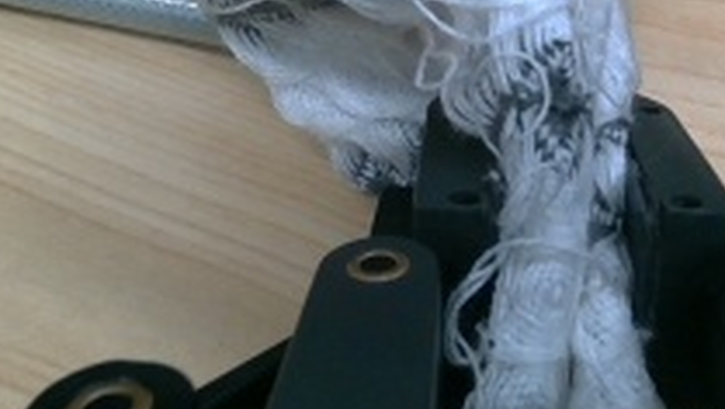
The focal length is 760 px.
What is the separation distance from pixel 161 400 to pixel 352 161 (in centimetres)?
5.2

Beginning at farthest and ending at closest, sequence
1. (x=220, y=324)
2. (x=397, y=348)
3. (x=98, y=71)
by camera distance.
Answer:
(x=98, y=71) > (x=220, y=324) > (x=397, y=348)

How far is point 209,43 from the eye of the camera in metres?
0.139

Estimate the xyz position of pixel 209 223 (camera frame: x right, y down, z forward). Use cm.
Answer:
(-2.3, 0.3, 12.4)

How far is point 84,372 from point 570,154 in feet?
0.166

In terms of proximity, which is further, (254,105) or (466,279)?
(254,105)

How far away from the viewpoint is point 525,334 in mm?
76

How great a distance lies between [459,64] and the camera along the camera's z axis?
85mm

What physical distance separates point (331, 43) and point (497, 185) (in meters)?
0.028

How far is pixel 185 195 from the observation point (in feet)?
0.413

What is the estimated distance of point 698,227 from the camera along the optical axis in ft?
0.237

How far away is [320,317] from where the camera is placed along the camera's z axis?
6.8 centimetres

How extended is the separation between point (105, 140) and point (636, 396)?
3.69 inches

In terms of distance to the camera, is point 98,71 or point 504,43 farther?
point 98,71

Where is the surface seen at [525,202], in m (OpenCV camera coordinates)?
(0.018, 0.000, 0.080)

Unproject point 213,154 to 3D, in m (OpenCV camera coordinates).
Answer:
(-0.024, -0.009, 0.130)

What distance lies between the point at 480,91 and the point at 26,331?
7.4 cm

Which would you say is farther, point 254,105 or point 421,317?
point 254,105

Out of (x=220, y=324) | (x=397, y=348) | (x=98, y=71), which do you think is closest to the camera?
(x=397, y=348)

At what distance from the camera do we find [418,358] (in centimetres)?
6.2

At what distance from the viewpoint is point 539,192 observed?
0.080 m

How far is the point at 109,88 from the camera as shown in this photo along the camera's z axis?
0.445 feet

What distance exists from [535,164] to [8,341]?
3.11 inches
